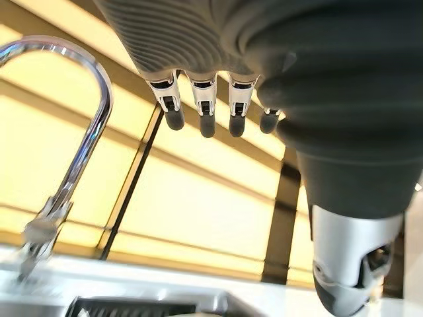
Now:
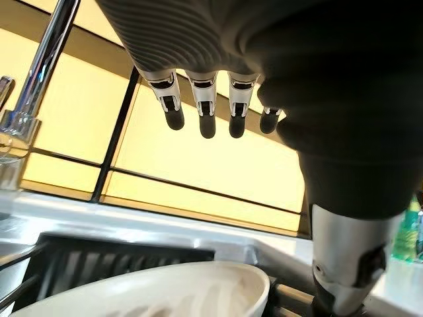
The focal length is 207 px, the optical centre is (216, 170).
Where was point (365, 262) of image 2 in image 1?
on the gripper
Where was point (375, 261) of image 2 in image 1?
on the gripper
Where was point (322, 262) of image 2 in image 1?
on the gripper
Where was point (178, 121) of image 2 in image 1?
on the gripper
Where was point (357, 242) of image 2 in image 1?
on the gripper
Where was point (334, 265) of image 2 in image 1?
on the gripper
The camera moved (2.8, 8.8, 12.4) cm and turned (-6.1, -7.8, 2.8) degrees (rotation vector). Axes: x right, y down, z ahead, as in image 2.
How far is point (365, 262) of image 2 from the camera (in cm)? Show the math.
In image 1: it moves with the camera, so can't triangulate
Depth by eye ≈ 7.8 cm
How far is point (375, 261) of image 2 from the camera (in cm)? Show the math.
In image 1: it moves with the camera, so can't triangulate
Depth by eye ≈ 7.7 cm
